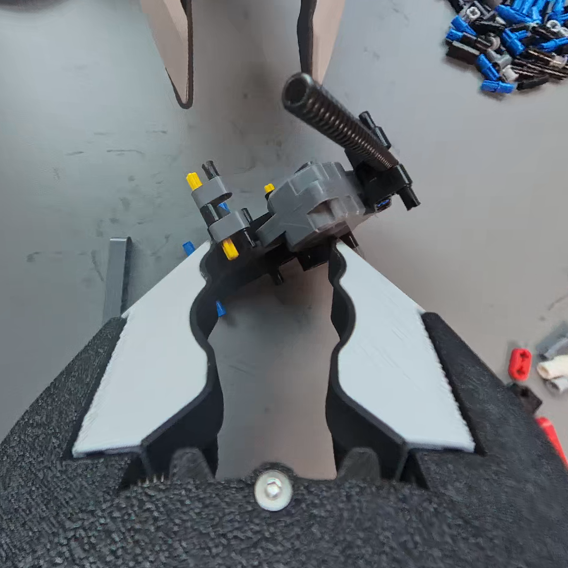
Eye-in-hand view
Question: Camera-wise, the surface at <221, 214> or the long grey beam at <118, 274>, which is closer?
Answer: surface at <221, 214>

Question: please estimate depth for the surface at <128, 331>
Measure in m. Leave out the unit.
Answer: 0.086

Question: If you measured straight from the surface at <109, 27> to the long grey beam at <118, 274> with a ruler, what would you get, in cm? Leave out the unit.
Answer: 13.8

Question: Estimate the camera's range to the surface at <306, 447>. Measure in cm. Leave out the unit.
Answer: 16.0

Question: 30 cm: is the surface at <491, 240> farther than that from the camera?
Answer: No.

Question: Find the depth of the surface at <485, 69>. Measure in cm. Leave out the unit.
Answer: 18.6

